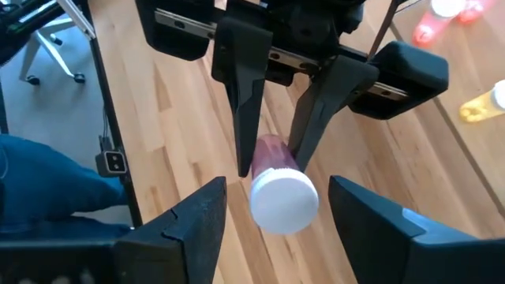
Q1. If the gripper were directly over the red bottle at (430, 28) but should be over the white cap at (285, 202), which way should it shift to correct the error, right or left?
a. left
b. right
A1. a. left

Q2. If this photo were flipped top-to-bottom, which side of the red bottle at (430, 28) would the white cap at (285, 202) be on: right or left?
a. right
b. left
A2. b. left

Q3. Would lifting the yellow bottle at (477, 106) straight up in the picture leave it on the left side of the image?
a. no
b. yes
A3. a. no

